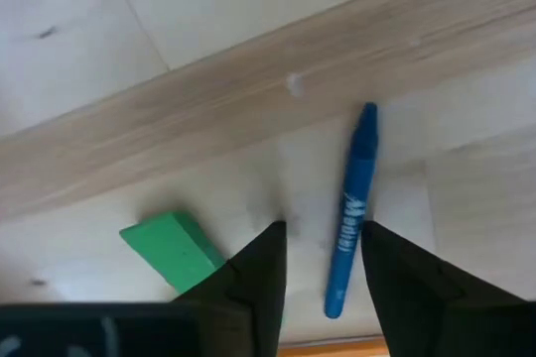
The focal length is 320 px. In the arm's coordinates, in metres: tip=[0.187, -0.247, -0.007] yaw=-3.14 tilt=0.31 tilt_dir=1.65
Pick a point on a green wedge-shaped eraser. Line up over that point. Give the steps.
Green wedge-shaped eraser: at (175, 251)
Going straight down, the gripper lands at: (324, 222)
Offset right in the picture ≈ -0.052 m
Offset up in the picture ≈ -0.003 m
Picture right, in the arm's axes = (cos(yaw), sin(yaw)) = (cos(-3.14), sin(-3.14)) = (-1.000, -0.002)
Picture up, in the arm's axes = (-sin(yaw), cos(yaw)) = (0.002, -1.000)
Move = offset right × picture right + offset up × picture up = -0.052 × (-1.000, -0.002) + (-0.003) × (0.002, -1.000) = (0.052, 0.003) m
New position = tip + move = (0.187, -0.247) + (0.052, 0.003) = (0.239, -0.244) m
Length of the move = √(0.052² + 0.003²) = 0.052 m
Lined up to begin with (within 0.02 m)? 0.052 ≥ 0.02, so no
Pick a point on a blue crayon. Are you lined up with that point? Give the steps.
Blue crayon: at (351, 223)
Going straight down, the gripper lands at: (324, 222)
Offset right in the picture ≈ 0.007 m
Offset up in the picture ≈ 0.008 m
Picture right, in the arm's axes = (cos(yaw), sin(yaw)) = (cos(-3.14), sin(-3.14)) = (-1.000, -0.002)
Picture up, in the arm's axes = (-sin(yaw), cos(yaw)) = (0.002, -1.000)
Move = offset right × picture right + offset up × picture up = 0.007 × (-1.000, -0.002) + 0.008 × (0.002, -1.000) = (-0.007, -0.008) m
New position = tip + move = (0.187, -0.247) + (-0.007, -0.008) = (0.180, -0.255) m
Length of the move = √((-0.007)² + (-0.008)²) = 0.011 m
Lined up (within 0.02 m)? 0.011 < 0.02, so yes
